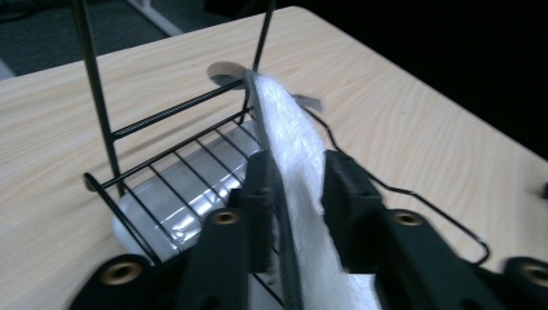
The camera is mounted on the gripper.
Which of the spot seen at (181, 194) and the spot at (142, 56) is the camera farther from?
The spot at (142, 56).

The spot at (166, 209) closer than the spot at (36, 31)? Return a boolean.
True

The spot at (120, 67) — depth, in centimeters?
26.1cm.

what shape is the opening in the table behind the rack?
it looks round, though part of it is hidden.

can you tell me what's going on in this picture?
a dark gripper is around a fuzzy white piece of material with a grey edge, over a black wire rack on a light wood table.

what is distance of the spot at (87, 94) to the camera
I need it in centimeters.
23.0cm.

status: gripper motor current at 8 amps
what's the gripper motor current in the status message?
the gripper motor current is 8 amps.

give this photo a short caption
gripper with fuzzy white material at a wire rack

